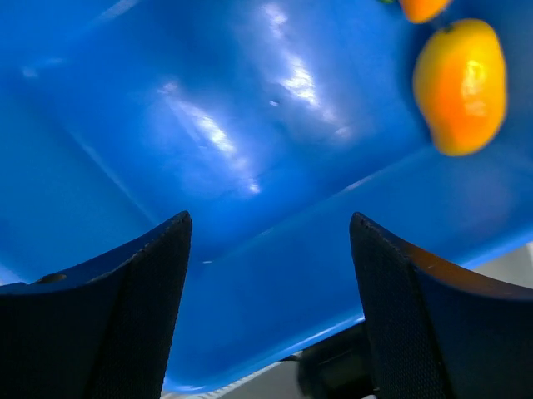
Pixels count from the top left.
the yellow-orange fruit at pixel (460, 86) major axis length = 10.8 cm.
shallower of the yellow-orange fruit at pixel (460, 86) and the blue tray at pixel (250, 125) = The yellow-orange fruit.
